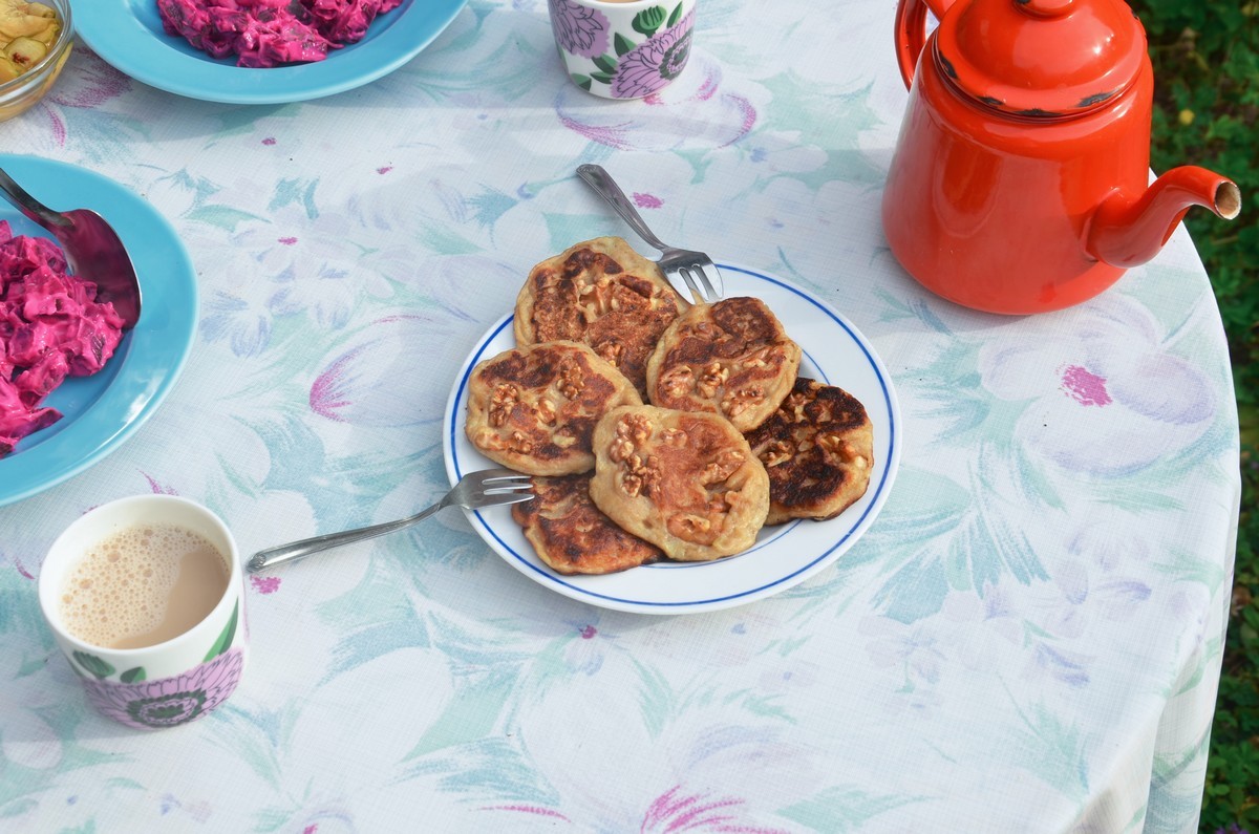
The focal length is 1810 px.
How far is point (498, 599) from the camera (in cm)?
78.8
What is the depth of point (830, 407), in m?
0.803
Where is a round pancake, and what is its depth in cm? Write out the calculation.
Pixel: (679, 482)
Opposite edges: (594, 434), (761, 526)
Size in pixels = √((761 − 594)² + (526 − 434)²) = 191 px
Real size ≈ 8.1 cm
Distance from the camera = focal length × real size ÷ size in pixels = 1810 × 8.1 ÷ 191 = 76.8 cm
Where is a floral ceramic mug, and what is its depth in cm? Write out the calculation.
Pixel: (165, 662)
Opposite edges: (112, 503), (185, 722)
Size in pixels = √((185 − 112)² + (722 − 503)²) = 231 px
Real size ≈ 9.3 cm
Distance from the camera = focal length × real size ÷ size in pixels = 1810 × 9.3 ÷ 231 = 72.9 cm
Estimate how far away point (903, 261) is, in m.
0.883
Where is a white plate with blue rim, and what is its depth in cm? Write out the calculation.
Pixel: (774, 543)
Opposite edges: (498, 554), (895, 407)
Size in pixels = √((895 − 498)² + (554 − 407)²) = 423 px
Real size ≈ 18.2 cm
Distance from the camera = focal length × real size ÷ size in pixels = 1810 × 18.2 ÷ 423 = 77.9 cm
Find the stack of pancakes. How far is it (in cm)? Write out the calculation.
Pixel: (673, 441)
Opposite edges: (476, 365), (865, 483)
Size in pixels = √((865 − 476)² + (483 − 365)²) = 407 px
Real size ≈ 18.0 cm
Distance from the camera = focal length × real size ÷ size in pixels = 1810 × 18.0 ÷ 407 = 80.0 cm
